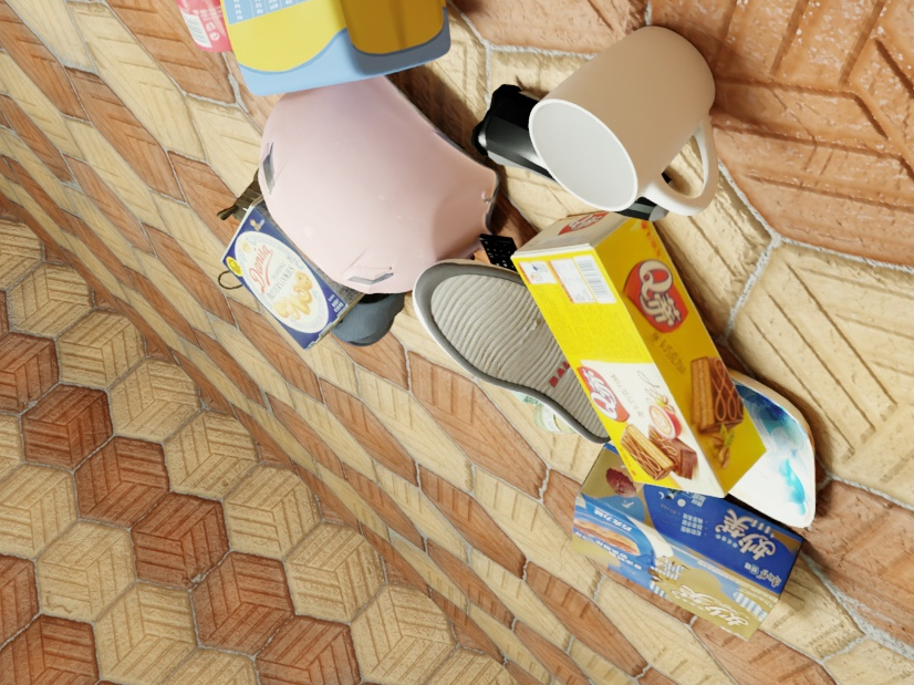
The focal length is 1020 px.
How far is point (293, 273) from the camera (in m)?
1.071
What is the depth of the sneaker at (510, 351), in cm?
93.7
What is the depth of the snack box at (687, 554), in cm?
100.6
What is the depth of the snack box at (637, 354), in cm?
80.6
